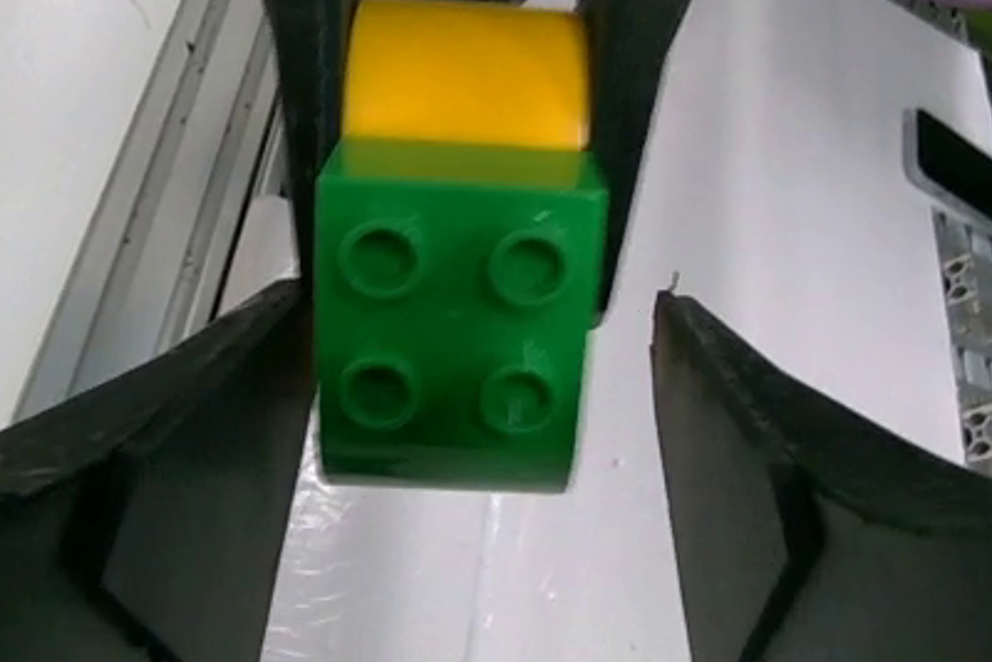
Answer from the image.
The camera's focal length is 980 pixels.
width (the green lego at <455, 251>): 3.3 centimeters
